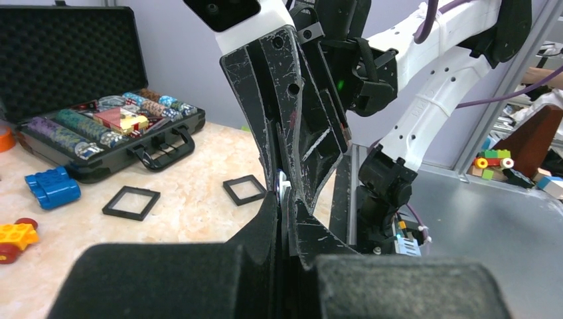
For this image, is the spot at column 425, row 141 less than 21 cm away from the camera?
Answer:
no
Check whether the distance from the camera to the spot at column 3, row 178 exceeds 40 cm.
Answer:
yes
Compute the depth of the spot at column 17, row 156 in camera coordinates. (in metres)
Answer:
approximately 0.565 m
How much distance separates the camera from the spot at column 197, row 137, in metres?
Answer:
approximately 0.735 m
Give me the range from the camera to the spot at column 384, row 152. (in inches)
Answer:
approximately 19.0 in
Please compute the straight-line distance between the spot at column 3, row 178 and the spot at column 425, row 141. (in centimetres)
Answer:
approximately 73.7 cm
